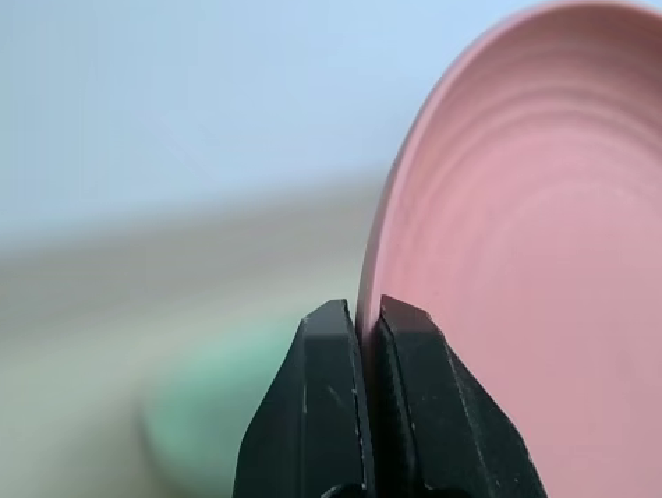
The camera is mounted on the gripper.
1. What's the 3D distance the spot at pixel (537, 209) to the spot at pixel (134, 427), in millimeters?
approx. 283 millimeters
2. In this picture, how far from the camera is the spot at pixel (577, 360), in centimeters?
approx. 14.0 centimeters
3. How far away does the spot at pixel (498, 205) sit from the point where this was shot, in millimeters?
approx. 140 millimeters
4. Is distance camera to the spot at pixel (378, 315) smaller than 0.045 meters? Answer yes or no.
no
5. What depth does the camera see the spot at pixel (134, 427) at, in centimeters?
approx. 33.3 centimeters
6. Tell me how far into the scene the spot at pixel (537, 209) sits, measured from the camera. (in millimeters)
approx. 146 millimeters
